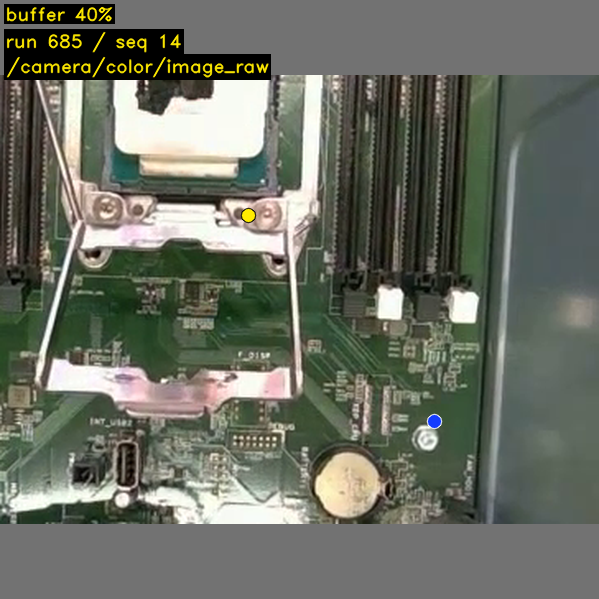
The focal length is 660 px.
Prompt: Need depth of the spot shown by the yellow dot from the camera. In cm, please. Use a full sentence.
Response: Relative to the camera, the spot shown by the yellow dot sits at a depth of 19.2 centimetres.

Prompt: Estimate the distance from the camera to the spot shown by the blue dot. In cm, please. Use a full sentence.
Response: Seen from the camera, the spot shown by the blue dot lies at a depth of 20.2 centimetres.

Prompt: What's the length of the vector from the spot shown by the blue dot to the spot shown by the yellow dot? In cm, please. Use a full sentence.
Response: The spot shown by the blue dot and the spot shown by the yellow dot are 8.4 centimetres apart.

